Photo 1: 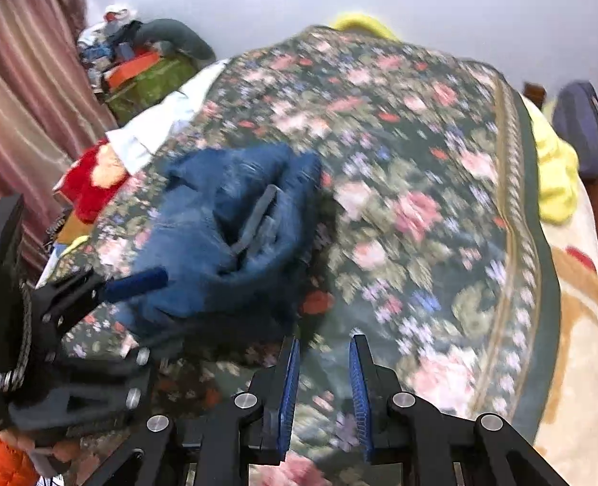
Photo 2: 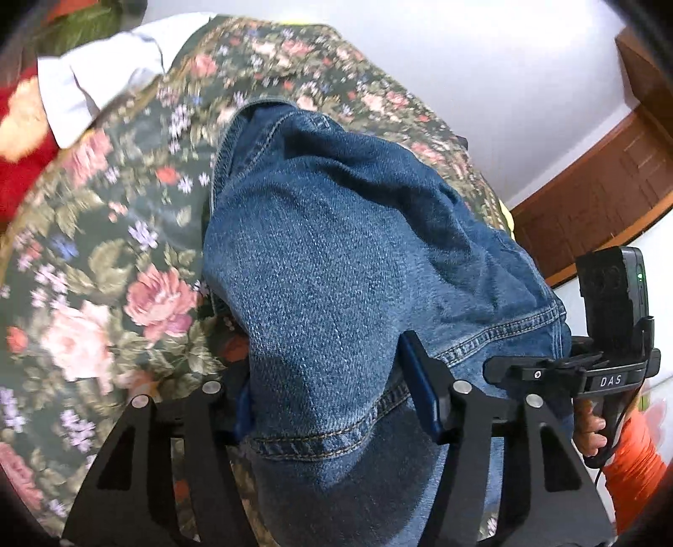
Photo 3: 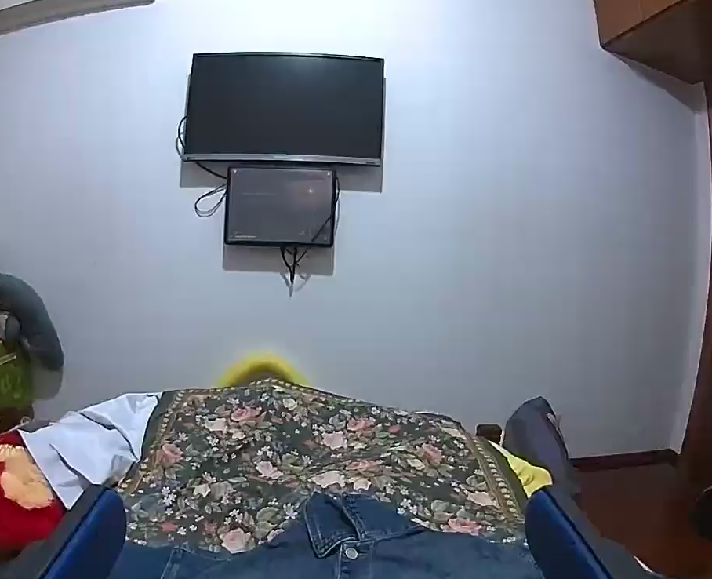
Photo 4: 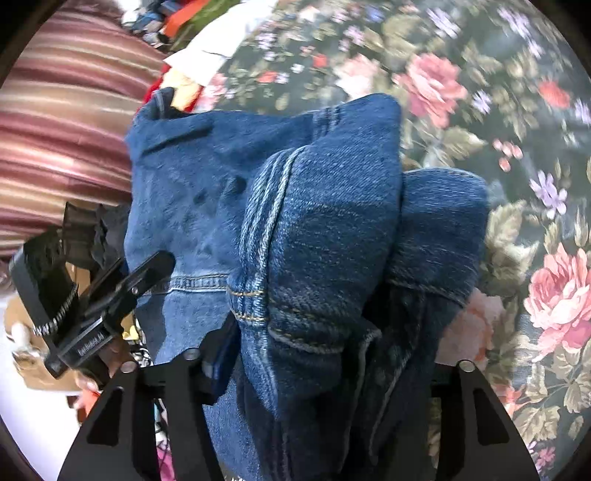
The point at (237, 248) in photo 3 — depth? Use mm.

1784 mm

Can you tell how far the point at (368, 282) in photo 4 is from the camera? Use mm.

72 mm

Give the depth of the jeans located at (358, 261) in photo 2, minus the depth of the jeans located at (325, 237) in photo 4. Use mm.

34 mm

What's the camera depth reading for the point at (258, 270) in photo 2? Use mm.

97 mm

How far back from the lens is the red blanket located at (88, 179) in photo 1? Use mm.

597 mm

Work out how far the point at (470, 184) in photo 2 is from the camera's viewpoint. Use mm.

440 mm

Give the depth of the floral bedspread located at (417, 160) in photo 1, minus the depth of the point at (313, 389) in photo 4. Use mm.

240 mm

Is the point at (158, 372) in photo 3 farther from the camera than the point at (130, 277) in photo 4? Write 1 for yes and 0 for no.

1

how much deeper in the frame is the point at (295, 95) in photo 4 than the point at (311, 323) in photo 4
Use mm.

114 mm

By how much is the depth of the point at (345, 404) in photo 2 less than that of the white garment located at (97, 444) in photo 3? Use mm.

730 mm

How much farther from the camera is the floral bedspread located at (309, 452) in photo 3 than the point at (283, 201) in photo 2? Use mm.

838 mm

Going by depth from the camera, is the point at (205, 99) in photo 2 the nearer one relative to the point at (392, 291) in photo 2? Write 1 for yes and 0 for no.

0

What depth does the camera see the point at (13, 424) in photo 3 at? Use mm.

1477 mm

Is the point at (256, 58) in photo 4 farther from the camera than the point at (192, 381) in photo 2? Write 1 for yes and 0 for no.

1

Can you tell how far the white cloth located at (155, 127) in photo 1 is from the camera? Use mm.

664 mm

